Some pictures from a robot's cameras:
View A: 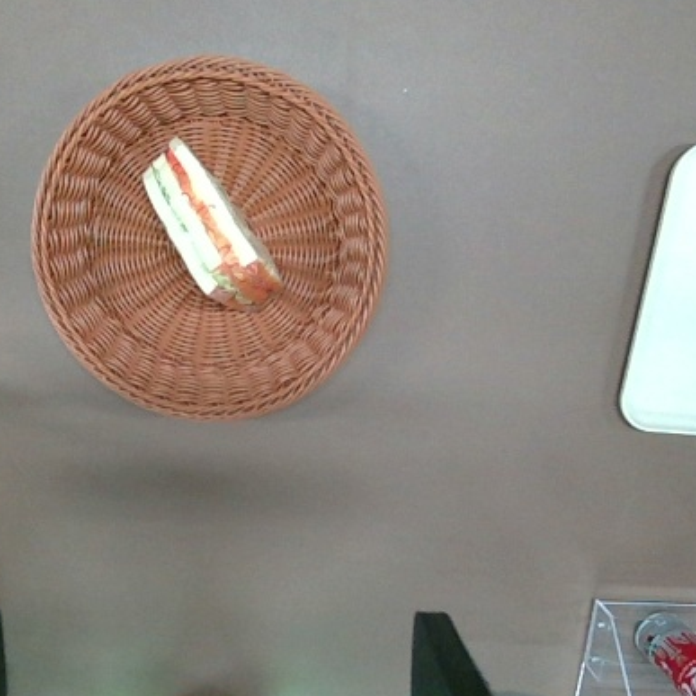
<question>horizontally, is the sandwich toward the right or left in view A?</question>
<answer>Left</answer>
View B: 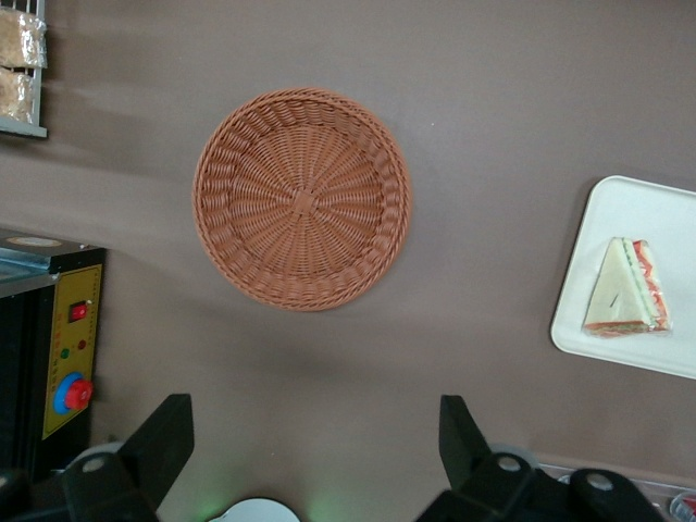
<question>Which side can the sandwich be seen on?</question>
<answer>Right</answer>
